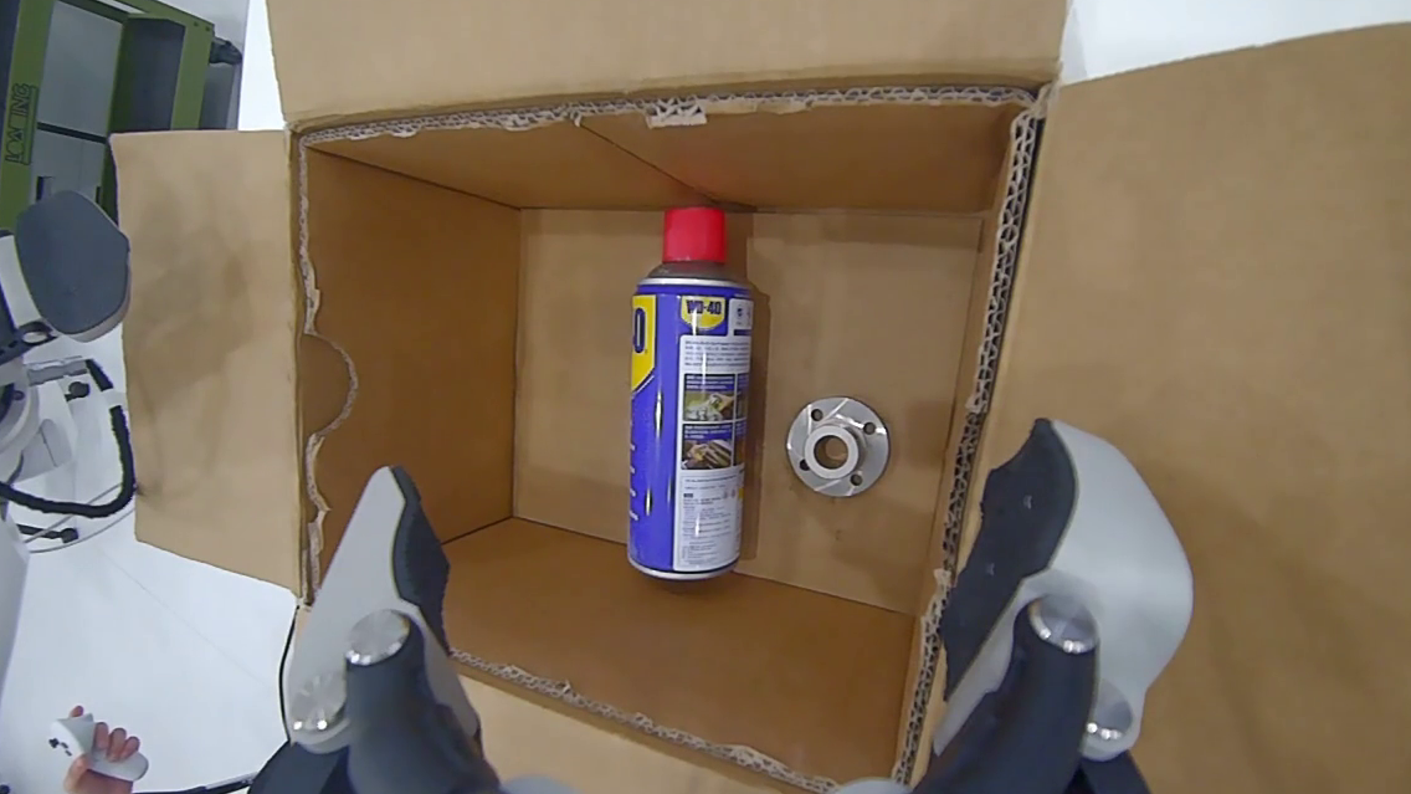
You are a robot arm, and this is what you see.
Query: Measure the spray can for me, longest side. Tell me briefly.
Result: Approximately 19.4 centimeters.
Query: In this image, is the spray can narrower than 10 centimeters? Write 1 for yes and 0 for no.
Result: 1
Query: Tell me the distance from the viewpoint to the open box. Tell me briefly.
Result: 33.4 centimeters from the camera.
Query: How much jaw opening does the small round metal flange require? Tell me briefly.
Result: Something like 5.9 centimeters.
Query: Camera-to-spray can range? Answer in a sentence.
Result: I'd estimate 30.4 centimeters.
